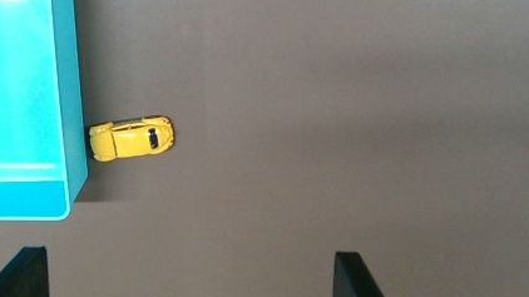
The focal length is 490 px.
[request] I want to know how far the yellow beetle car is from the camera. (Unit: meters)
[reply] 0.599 meters
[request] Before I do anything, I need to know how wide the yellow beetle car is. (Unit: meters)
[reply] 0.045 meters
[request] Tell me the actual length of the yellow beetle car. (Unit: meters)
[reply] 0.106 meters
